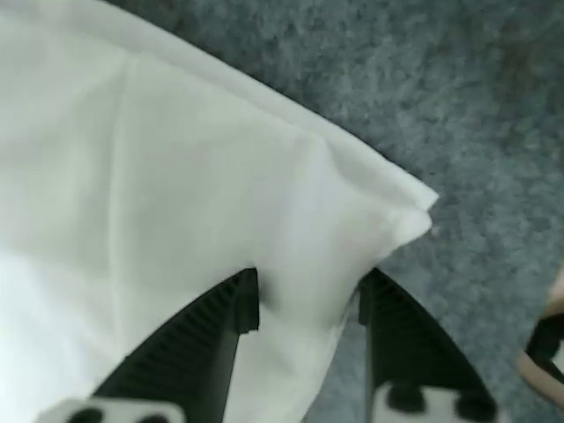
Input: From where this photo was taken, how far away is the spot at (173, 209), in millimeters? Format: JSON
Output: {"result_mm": 118}
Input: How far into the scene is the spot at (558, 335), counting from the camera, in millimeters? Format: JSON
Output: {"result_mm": 130}
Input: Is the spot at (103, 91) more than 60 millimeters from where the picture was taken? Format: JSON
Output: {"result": true}
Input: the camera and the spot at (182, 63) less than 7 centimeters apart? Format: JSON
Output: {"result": false}
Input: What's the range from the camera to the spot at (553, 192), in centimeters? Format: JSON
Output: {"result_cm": 11.3}
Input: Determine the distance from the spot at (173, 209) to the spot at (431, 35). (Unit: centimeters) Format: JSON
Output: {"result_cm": 8.4}
